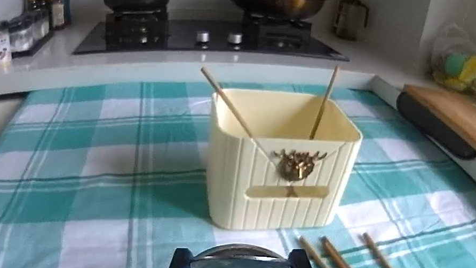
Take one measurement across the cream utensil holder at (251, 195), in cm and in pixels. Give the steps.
Actual span: about 17.8 cm
Opposite edges: (279, 228), (288, 92)
Apparent span = sqrt((288 - 279)^2 + (228 - 92)^2) = 136 px
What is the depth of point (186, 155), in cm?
50.0
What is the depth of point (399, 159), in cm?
56.9
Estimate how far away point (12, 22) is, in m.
0.627
